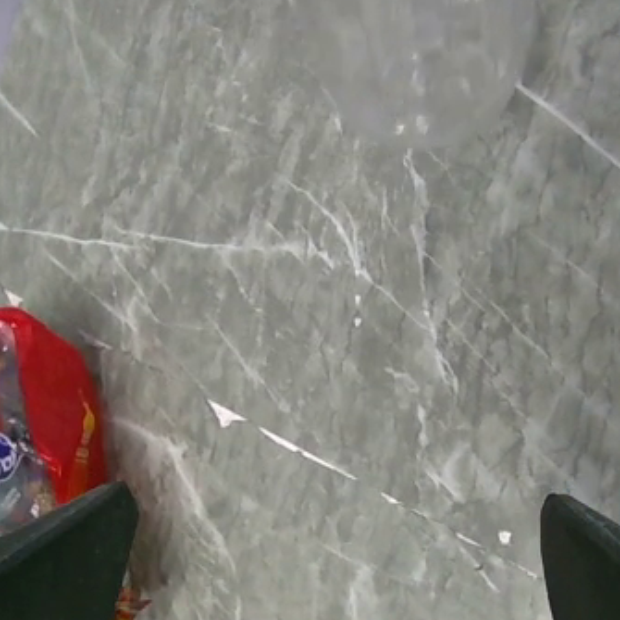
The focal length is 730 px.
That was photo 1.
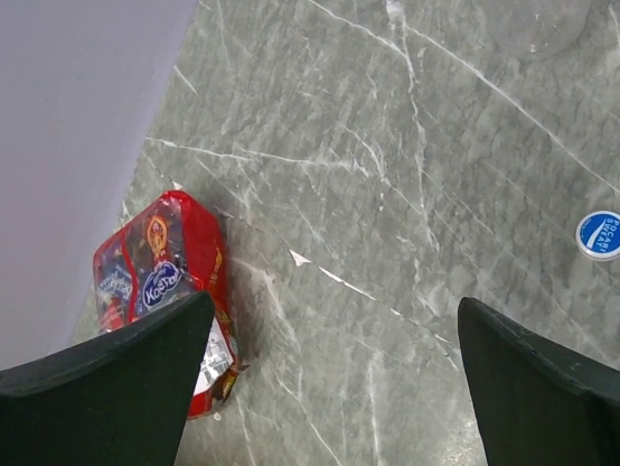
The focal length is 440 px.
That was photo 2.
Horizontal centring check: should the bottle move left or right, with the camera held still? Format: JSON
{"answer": "left"}
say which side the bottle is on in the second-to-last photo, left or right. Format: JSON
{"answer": "right"}
